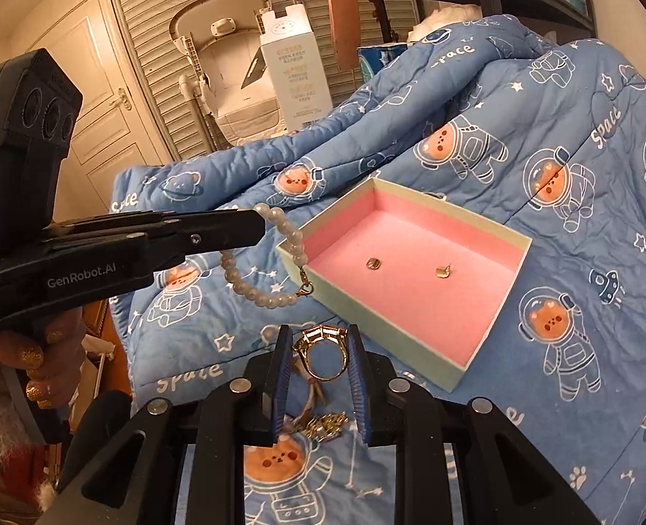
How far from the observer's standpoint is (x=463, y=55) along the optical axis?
26.3 centimetres

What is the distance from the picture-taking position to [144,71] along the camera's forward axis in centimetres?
92.2

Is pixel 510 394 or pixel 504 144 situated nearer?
pixel 510 394

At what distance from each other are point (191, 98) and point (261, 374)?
1.34m

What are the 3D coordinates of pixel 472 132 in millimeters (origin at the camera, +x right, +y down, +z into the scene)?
(169, -145, 253)

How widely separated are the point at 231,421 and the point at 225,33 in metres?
1.40

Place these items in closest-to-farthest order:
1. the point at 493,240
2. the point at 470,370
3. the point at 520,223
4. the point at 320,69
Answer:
the point at 470,370 → the point at 493,240 → the point at 520,223 → the point at 320,69

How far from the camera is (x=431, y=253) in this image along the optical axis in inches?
11.02

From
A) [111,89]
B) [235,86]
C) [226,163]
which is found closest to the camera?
[226,163]

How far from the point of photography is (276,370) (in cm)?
8.7

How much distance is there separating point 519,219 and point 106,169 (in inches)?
94.84

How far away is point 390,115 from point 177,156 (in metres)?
1.39

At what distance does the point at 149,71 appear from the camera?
932mm

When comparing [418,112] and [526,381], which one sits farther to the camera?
[418,112]

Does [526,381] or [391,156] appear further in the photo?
[391,156]

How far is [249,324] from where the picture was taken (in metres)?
0.26

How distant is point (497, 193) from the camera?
275mm

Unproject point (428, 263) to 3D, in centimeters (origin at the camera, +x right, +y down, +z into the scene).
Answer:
(10.9, 0.1, 27.2)

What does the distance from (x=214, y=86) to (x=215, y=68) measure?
10.9 cm

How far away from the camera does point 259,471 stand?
0.521 ft

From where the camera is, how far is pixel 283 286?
292 millimetres

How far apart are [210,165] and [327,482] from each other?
0.38 metres

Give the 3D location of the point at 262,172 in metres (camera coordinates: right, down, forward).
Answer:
(-0.085, -0.125, 0.367)
